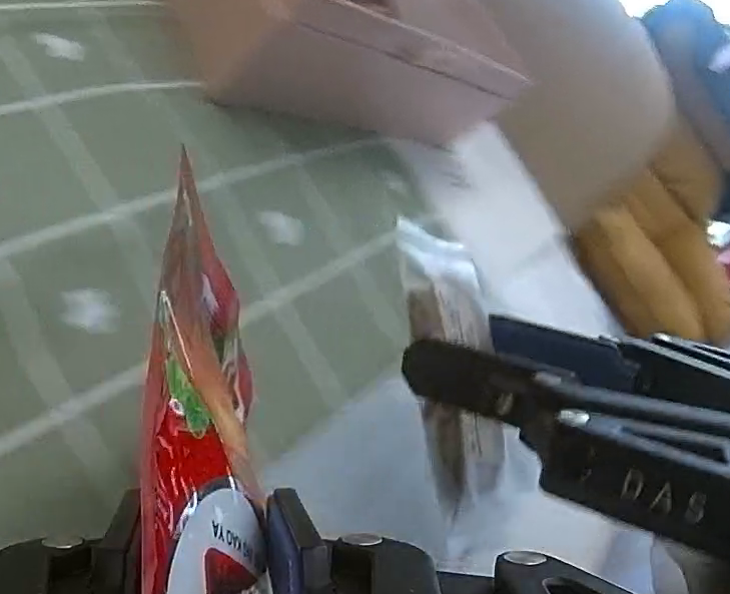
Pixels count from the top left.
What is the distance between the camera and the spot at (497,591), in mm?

97 mm

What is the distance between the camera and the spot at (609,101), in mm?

790 mm

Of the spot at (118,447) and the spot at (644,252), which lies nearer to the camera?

the spot at (118,447)

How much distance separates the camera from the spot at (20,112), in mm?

221 mm

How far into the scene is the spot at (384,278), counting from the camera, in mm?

328 mm

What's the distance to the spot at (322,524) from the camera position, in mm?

239 mm

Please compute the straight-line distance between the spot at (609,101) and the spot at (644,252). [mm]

1297 mm

